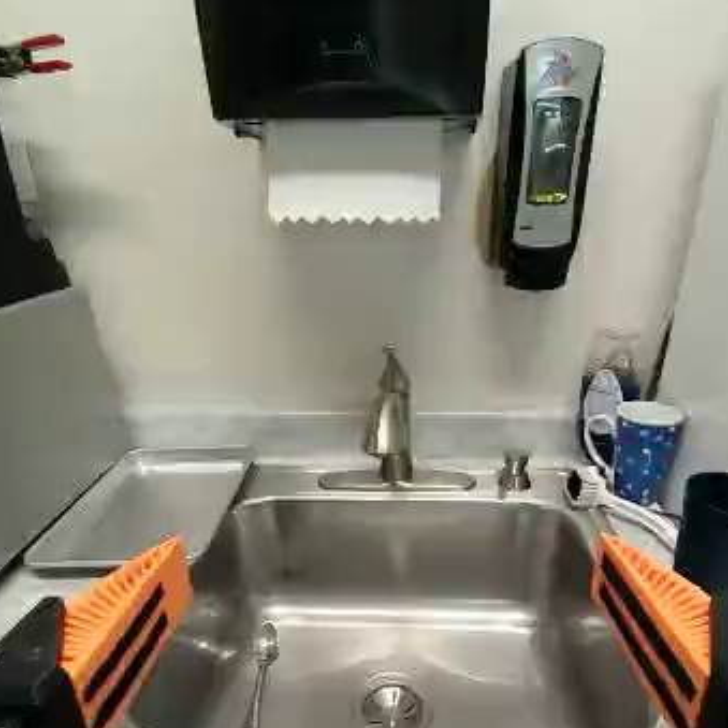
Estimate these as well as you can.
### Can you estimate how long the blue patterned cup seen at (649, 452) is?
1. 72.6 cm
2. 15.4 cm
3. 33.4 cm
2

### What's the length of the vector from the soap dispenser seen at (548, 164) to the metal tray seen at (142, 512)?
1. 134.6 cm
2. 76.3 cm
2

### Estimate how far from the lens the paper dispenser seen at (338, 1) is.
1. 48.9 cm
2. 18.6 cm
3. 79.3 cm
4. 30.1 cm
1

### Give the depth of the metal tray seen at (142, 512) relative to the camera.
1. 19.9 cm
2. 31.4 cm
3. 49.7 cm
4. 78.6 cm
4

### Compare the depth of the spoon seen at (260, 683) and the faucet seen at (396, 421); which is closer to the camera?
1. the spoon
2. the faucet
2

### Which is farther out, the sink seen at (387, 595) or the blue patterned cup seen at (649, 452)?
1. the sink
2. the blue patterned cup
1

